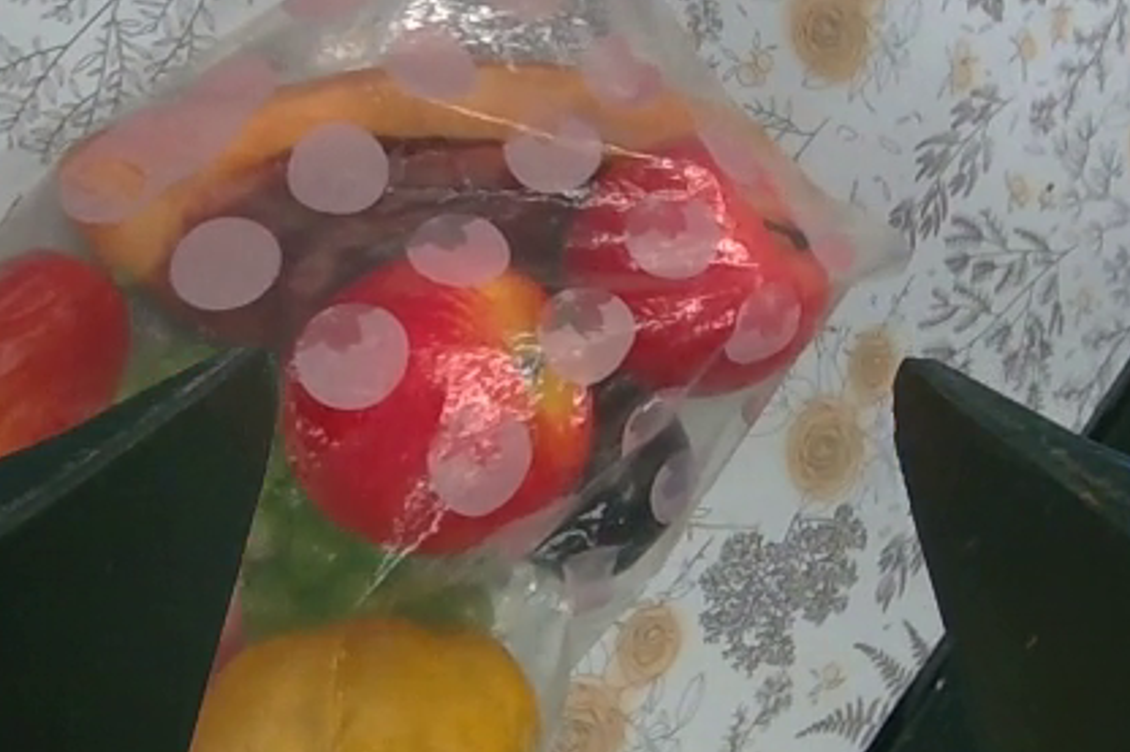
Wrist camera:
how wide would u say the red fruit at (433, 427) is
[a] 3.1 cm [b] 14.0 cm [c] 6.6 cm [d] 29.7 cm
[c] 6.6 cm
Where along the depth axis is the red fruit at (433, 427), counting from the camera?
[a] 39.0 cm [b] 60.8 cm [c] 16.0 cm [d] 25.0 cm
[d] 25.0 cm
